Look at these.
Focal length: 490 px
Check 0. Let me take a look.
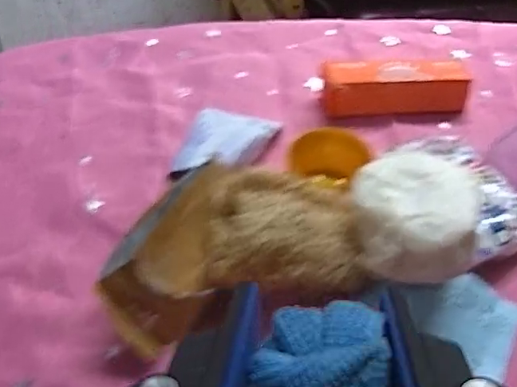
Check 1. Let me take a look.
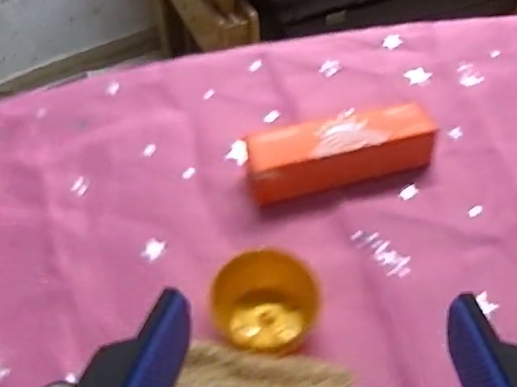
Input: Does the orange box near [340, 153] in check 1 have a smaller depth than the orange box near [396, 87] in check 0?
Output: Yes.
